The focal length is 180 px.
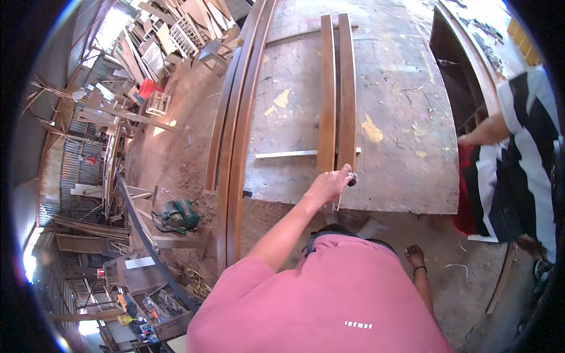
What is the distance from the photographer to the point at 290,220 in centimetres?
46.1

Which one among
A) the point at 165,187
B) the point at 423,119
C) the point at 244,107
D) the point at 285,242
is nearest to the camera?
the point at 285,242

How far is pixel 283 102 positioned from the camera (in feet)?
2.55

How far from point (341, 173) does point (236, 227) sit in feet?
1.68

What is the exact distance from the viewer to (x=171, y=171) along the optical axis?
2346 mm

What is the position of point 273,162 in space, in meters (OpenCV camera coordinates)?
(-0.069, -0.084, 0.773)

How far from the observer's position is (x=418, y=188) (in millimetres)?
530

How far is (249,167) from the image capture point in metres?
0.82

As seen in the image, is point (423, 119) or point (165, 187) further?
point (165, 187)

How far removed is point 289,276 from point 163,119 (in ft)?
12.82

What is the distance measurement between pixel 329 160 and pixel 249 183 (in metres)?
0.38

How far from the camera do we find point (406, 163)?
55.8cm

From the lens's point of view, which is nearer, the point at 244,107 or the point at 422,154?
the point at 422,154

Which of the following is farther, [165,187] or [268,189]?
[165,187]

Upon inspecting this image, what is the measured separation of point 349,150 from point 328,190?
20.6cm

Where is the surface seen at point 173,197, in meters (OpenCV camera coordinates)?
(-1.697, 0.219, 2.234)

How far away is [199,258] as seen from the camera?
6.414 ft

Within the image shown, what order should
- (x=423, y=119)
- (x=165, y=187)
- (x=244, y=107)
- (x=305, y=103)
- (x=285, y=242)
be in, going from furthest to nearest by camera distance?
(x=165, y=187) > (x=244, y=107) > (x=305, y=103) > (x=423, y=119) > (x=285, y=242)

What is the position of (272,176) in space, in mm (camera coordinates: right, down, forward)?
(-72, -24, 763)

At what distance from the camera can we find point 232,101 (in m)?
0.84

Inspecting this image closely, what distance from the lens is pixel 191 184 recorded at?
6.781ft

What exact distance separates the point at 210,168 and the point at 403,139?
884 mm

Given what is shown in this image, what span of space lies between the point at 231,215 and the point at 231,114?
0.49 meters
